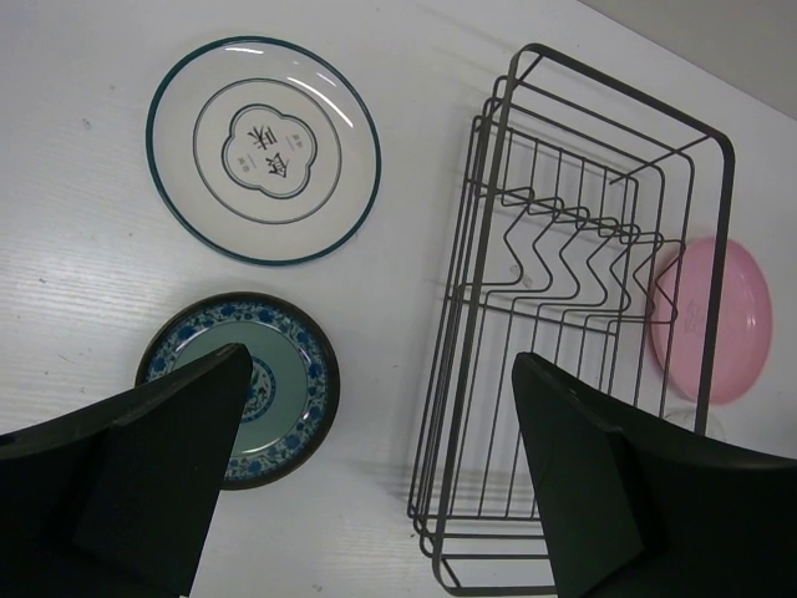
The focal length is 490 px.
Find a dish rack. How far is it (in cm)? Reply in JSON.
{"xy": [590, 181], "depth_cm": 52.5}
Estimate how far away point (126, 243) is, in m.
0.357
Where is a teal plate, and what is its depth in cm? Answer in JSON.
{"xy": [294, 391], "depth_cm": 40.0}
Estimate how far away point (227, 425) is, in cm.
13.4
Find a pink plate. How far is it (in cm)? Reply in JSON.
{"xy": [745, 308], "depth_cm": 60.6}
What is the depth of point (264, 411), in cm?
39.1
